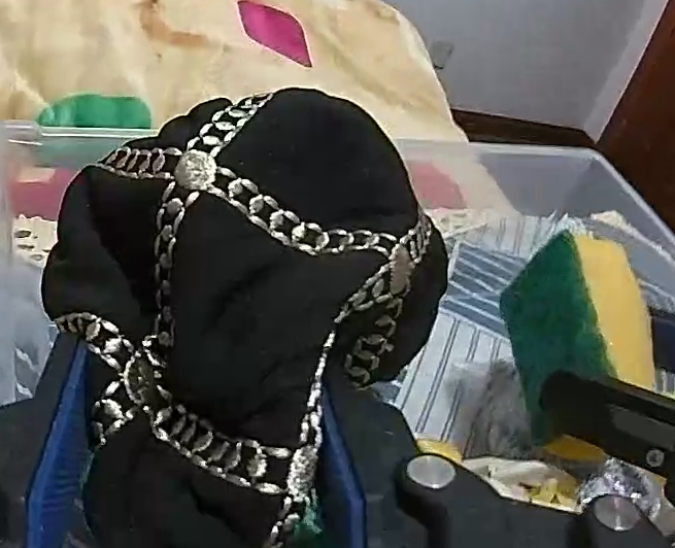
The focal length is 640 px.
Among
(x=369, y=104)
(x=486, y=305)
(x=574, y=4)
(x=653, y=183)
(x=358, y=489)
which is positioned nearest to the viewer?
(x=358, y=489)

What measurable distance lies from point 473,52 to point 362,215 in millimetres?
1931

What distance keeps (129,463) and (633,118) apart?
2.434 meters

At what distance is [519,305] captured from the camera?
20.0 centimetres

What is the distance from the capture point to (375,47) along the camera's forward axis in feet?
2.475

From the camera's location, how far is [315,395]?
106 millimetres

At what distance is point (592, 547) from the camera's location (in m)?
0.074

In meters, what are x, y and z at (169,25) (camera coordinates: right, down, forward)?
(-0.160, -0.243, 0.570)

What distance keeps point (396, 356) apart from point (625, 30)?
7.886ft

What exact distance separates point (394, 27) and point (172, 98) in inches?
15.88

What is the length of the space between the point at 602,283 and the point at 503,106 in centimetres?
208.0

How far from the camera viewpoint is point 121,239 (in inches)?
4.82

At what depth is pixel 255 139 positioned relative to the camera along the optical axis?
0.124 meters

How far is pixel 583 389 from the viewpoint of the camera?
0.503ft

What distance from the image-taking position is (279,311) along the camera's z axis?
0.110 metres

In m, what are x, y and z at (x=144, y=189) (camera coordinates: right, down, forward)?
(-0.038, -0.017, 0.120)

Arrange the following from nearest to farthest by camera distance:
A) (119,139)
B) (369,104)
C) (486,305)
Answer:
(119,139) → (486,305) → (369,104)

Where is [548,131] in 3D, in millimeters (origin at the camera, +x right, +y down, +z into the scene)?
(826, -514, 2298)

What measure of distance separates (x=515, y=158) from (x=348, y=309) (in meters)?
0.173

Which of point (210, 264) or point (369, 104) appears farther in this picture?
point (369, 104)

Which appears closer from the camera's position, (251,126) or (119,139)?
(251,126)

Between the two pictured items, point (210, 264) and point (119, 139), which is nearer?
point (210, 264)

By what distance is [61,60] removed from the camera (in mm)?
487
